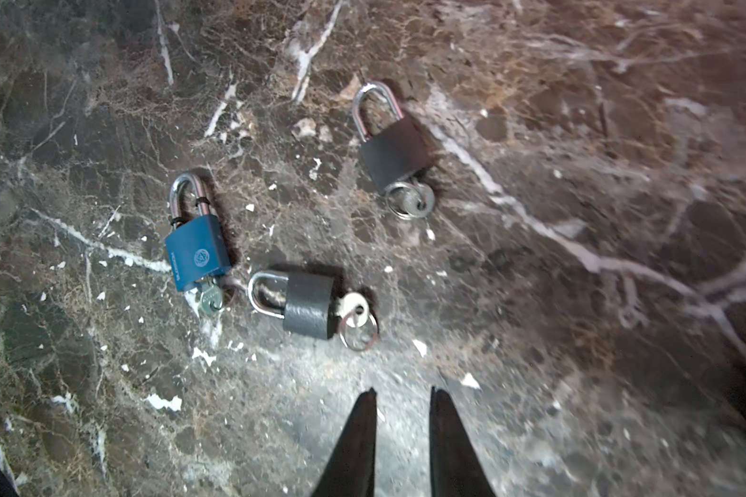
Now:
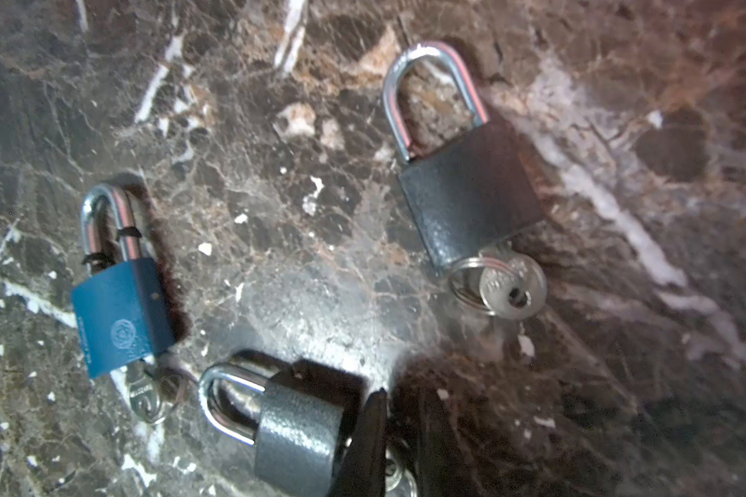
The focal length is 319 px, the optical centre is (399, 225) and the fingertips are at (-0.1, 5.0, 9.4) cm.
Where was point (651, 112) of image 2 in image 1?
[482, 109]
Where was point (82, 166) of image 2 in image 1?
[168, 167]
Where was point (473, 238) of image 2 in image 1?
[395, 175]
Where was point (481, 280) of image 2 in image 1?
[402, 198]
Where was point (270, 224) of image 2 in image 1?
[290, 187]
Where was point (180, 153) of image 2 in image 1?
[234, 152]
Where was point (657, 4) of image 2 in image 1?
[482, 59]
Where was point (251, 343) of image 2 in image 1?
[279, 259]
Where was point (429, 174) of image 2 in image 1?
[374, 146]
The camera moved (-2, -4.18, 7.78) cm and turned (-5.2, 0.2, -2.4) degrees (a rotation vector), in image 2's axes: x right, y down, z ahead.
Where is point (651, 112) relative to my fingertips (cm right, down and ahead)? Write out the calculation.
In image 1: (482, 109)
Lens distortion: small
Corrected for the turn = (482, 109) rotated by (5.2, -0.2, 2.4) degrees = (490, 79)
Disparity in x = 490 - 651 = -161 px
Pixels from centre = 490 - 399 = 91 px
Depth = (focal length * move right - pixels from centre * move ahead) / disparity = (319 * (-2) - 91 * 7.78) / (-161) = (-638 - 707.98) / (-161) = -1345.98 / (-161) = 8.4 cm
Right of the camera: about 6.6 cm
Down from the camera: about -2.8 cm
Offset = (right, down, depth) - fingertips = (6.6, -2.8, 8.4) - (-0.1, 5.0, 9.4) = (6.7, -7.8, -1.0) cm
Between the fingers? no
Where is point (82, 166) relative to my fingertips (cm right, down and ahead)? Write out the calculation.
In image 1: (168, 167)
Lens distortion: small
Corrected for the turn = (168, 167) rotated by (5.2, -0.2, 2.4) degrees = (164, 126)
Disparity in x = 164 - 82 = 82 px
Pixels from centre = 164 - 399 = -235 px
Depth = (focal length * move right - pixels from centre * move ahead) / disparity = (319 * (-2) - (-235) * 7.78) / 82 = (-638 - (-1828.3)) / 82 = 1190.3 / 82 = 14.5 cm
Right of the camera: about -14.4 cm
Down from the camera: about -2.5 cm
Offset = (right, down, depth) - fingertips = (-14.4, -2.5, 14.5) - (-0.1, 5.0, 9.4) = (-14.3, -7.5, 5.1) cm
Between the fingers? no
